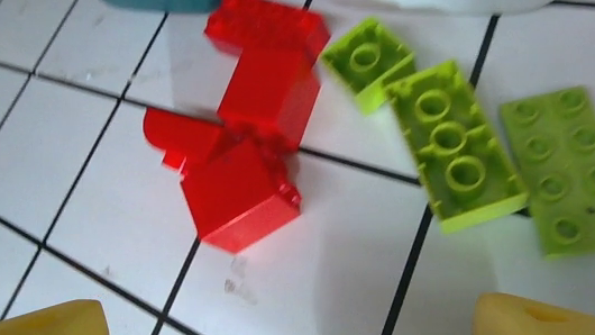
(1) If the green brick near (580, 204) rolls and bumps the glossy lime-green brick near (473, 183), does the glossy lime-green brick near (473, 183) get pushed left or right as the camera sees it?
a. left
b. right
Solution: a
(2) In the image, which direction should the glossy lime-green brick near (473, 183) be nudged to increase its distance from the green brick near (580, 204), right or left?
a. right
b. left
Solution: b
